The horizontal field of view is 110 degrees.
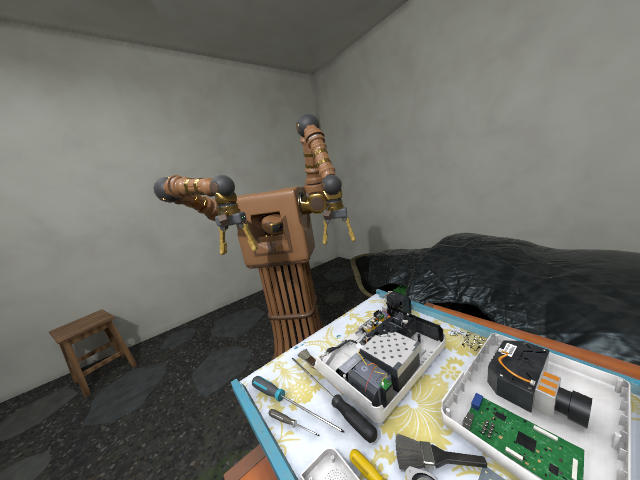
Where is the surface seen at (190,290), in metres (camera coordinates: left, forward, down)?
(1.328, 2.319, 0.518)

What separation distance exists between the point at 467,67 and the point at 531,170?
2.934 feet

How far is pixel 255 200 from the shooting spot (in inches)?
40.09

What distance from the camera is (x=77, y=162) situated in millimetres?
1741

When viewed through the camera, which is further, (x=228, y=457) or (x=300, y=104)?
(x=300, y=104)

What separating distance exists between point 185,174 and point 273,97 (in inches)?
53.11

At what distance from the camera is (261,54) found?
2.293 m

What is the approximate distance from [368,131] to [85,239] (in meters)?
2.788

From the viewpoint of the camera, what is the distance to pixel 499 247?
1.158 metres

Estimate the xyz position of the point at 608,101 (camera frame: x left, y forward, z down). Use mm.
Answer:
(-1603, 1256, -770)

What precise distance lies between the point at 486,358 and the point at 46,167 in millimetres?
2772

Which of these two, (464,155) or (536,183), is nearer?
(536,183)

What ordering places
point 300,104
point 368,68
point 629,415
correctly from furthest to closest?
point 300,104 → point 368,68 → point 629,415

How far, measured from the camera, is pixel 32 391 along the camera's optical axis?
170.3 cm

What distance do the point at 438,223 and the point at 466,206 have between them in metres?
0.290

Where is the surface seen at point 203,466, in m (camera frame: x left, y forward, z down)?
(0.542, 1.052, 1.054)

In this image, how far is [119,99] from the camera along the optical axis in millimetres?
1845

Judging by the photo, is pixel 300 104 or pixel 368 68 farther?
pixel 300 104

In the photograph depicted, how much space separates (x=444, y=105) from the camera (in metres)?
1.873

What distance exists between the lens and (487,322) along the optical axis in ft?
2.316

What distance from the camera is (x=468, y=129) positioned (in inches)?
70.49

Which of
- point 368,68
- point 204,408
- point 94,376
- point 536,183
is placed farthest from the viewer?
point 368,68

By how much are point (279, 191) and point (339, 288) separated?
174.9 cm
